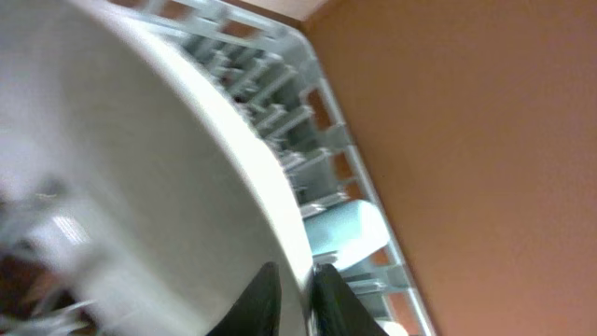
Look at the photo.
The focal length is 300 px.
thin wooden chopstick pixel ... not visible
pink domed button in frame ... false
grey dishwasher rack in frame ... true
